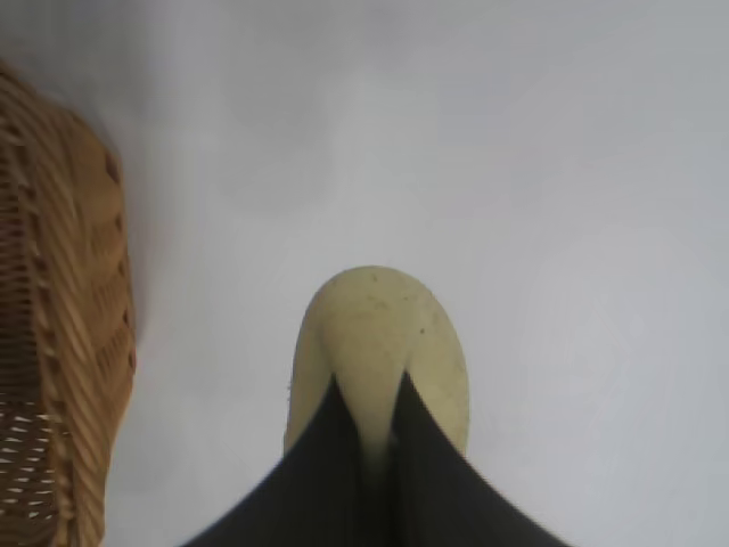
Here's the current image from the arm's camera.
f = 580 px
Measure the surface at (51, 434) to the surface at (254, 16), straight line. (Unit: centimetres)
17.1 cm
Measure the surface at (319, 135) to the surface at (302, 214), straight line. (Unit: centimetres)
3.5 cm
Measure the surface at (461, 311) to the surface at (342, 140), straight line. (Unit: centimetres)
9.2 cm
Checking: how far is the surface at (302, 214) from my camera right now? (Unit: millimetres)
255 mm
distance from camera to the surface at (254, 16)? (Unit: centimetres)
23.5 cm
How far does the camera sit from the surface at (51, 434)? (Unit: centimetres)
19.6 cm
